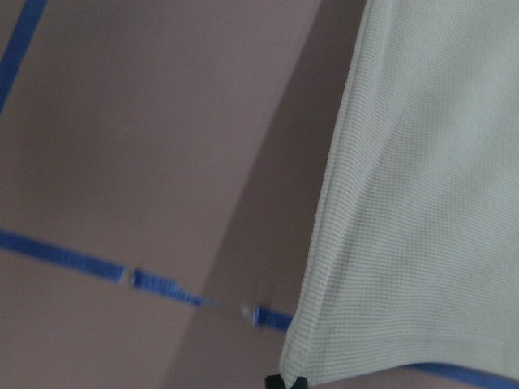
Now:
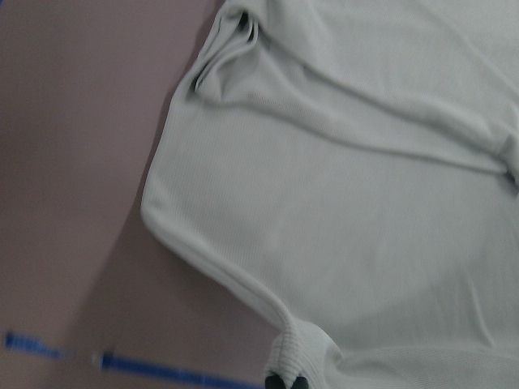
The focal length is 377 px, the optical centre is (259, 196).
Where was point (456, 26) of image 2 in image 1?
out of view
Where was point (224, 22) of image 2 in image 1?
out of view
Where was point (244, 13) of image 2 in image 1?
out of view
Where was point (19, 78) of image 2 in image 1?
out of view
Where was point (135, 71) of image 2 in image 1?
out of view
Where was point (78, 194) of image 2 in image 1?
[220, 80]
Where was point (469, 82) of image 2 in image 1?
out of view
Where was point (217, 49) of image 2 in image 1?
out of view
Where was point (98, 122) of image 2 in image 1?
out of view
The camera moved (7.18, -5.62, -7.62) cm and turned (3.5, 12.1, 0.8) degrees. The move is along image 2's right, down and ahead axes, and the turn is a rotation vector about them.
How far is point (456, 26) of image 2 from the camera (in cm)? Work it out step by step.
Match in image 1: out of view, so can't triangulate
Depth by eye: about 45.4 cm
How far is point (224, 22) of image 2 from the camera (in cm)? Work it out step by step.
Match in image 1: out of view, so can't triangulate
Depth by eye: about 34.4 cm
